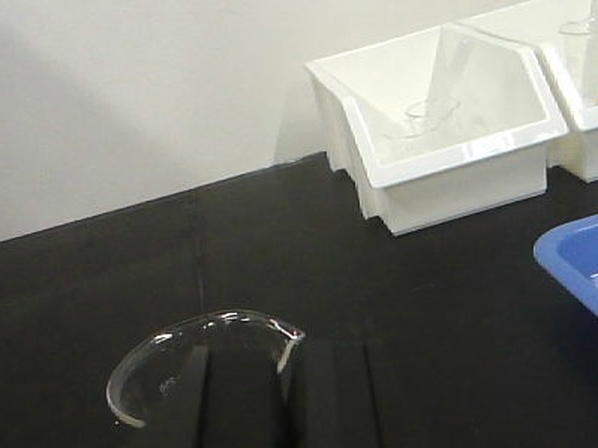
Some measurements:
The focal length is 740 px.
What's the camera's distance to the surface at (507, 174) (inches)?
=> 22.6
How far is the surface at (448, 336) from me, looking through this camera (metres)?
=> 0.447
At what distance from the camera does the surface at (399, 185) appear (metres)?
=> 0.552
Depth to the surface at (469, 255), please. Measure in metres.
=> 0.529
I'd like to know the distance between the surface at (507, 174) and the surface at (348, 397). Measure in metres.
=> 0.507
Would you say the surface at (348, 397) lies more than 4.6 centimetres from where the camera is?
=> Yes.
